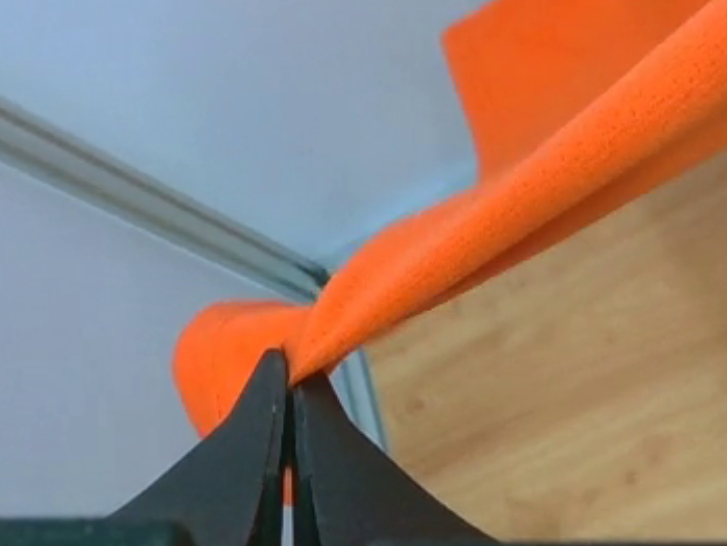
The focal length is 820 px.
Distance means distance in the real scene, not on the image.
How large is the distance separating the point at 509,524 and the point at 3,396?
36.4 cm

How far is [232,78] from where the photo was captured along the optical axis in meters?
0.585

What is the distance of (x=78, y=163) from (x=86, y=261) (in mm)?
77

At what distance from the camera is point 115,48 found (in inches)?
21.23

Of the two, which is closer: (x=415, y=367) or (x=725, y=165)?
(x=725, y=165)

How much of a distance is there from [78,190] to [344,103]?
0.215 metres

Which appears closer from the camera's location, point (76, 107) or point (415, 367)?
point (76, 107)

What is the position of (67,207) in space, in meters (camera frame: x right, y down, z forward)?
(-0.221, -0.049, 0.592)

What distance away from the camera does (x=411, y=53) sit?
60.3cm

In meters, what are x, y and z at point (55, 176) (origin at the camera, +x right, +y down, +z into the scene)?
(-0.230, -0.072, 0.588)

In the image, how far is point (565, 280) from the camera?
2.105ft

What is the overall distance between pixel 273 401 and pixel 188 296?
55.7 centimetres

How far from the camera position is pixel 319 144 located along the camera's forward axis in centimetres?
66.5

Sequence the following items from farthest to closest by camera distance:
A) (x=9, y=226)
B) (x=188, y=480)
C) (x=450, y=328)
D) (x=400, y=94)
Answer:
(x=450, y=328)
(x=400, y=94)
(x=9, y=226)
(x=188, y=480)

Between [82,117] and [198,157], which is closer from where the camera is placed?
[82,117]

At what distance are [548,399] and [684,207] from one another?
0.558 ft

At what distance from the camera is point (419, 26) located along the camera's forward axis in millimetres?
583

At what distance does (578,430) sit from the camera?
1.962 feet

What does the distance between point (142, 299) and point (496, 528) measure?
1.034 feet

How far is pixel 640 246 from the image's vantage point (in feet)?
2.022

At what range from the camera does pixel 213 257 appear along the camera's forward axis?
71.1cm

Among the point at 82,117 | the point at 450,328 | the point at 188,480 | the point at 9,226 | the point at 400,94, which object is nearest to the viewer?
the point at 188,480

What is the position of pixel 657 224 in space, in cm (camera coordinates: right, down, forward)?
(21.4, -3.6, 61.5)
